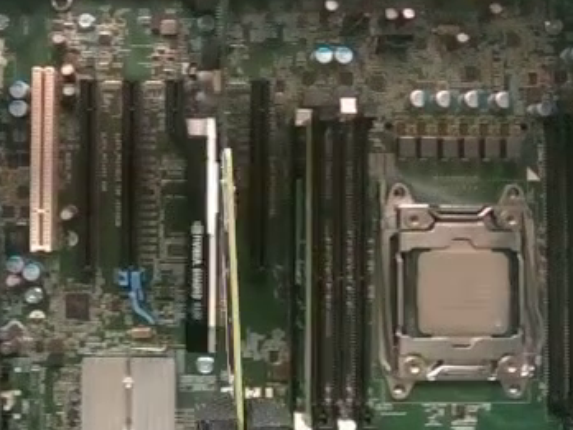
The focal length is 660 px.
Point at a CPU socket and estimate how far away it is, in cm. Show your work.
Location: (458, 322)
Edge pixels: (460, 206), (460, 379)
Size in the image = 379 − 206 = 173 px
Physical size ≈ 8.2 cm
Depth = focal length × physical size / size in the image = 660 × 8.2 / 173 = 31.3 cm
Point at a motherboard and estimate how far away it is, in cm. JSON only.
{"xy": [428, 134], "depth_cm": 31.7}
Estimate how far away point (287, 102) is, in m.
0.317
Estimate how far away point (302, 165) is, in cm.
31.2
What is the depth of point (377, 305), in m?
0.313
